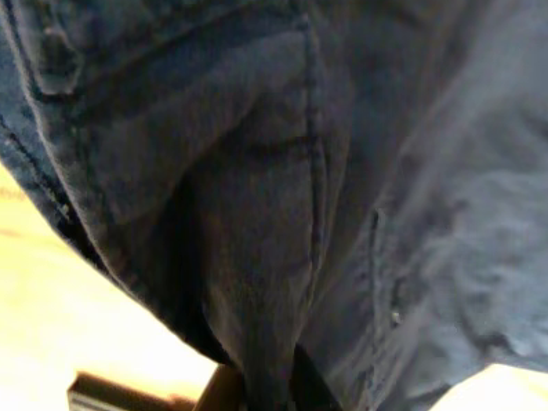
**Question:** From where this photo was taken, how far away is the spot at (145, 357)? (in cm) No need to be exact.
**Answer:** 41

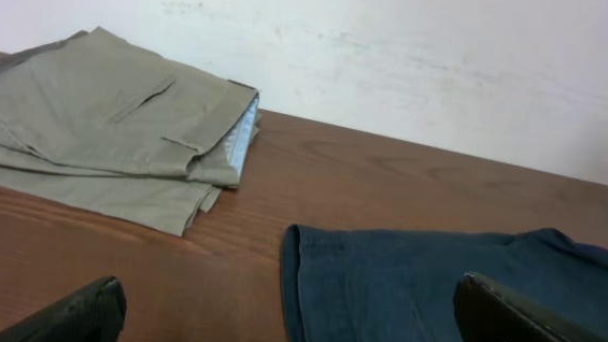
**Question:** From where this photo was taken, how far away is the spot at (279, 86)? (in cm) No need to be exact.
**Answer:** 58

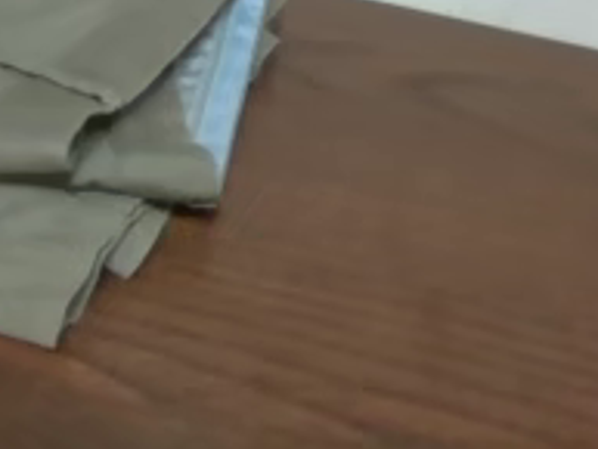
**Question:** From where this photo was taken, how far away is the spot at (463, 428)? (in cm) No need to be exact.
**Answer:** 34

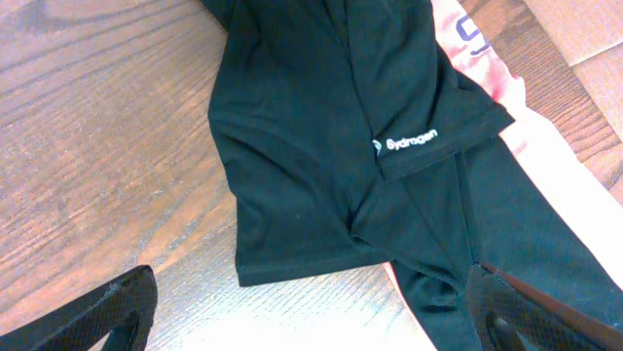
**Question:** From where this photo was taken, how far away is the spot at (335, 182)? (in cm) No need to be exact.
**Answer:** 30

